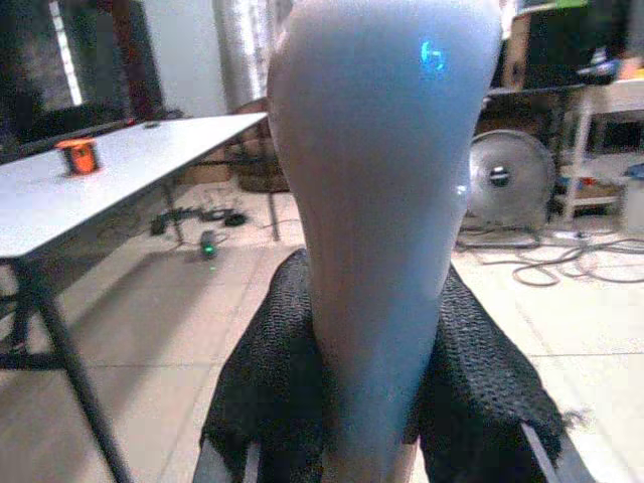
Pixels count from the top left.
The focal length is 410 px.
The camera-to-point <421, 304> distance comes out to 6 centimeters.
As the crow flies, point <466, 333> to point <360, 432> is 2 centimeters.
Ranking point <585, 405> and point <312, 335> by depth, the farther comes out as point <585, 405>.
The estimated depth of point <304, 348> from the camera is 6 centimeters.
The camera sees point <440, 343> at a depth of 6 centimeters.
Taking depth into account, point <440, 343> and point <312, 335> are 2 centimeters apart.
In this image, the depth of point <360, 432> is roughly 7 centimeters.
